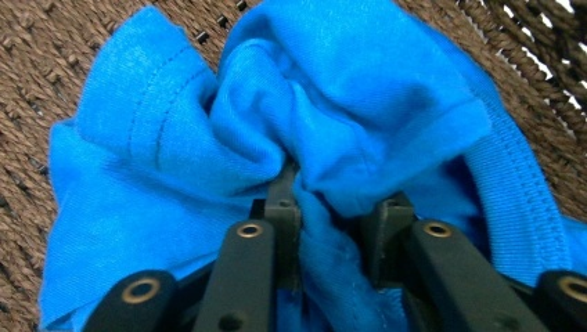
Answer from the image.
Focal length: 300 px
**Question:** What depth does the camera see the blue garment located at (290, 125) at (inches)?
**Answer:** 3.4in

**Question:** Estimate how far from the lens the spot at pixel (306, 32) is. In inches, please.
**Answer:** 3.3in

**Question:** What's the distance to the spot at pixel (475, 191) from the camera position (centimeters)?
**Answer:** 8.7cm

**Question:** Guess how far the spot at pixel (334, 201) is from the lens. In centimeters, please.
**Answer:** 8.4cm

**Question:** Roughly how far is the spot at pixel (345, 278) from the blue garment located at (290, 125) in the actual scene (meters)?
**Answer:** 0.046m

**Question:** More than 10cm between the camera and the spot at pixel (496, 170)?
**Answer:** no

